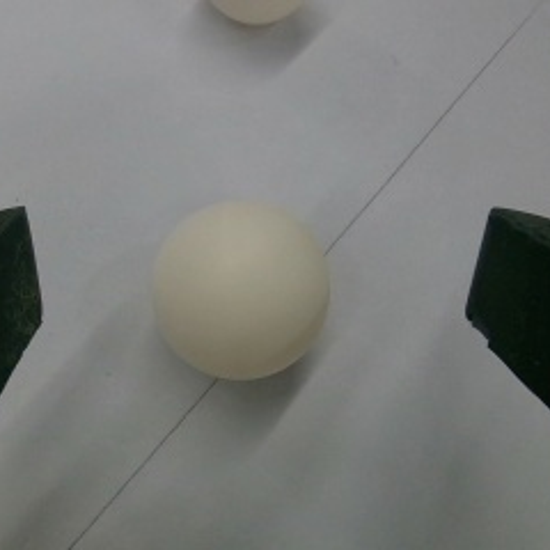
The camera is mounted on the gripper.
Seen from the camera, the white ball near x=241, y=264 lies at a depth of 4 inches.
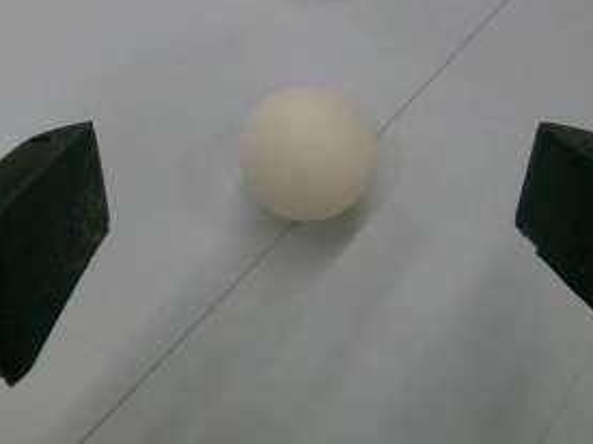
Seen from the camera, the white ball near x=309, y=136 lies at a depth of 5 inches.
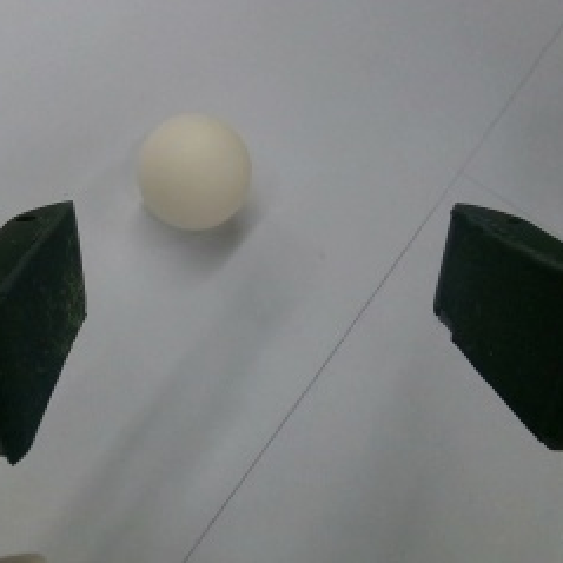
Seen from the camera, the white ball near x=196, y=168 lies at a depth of 6 inches.
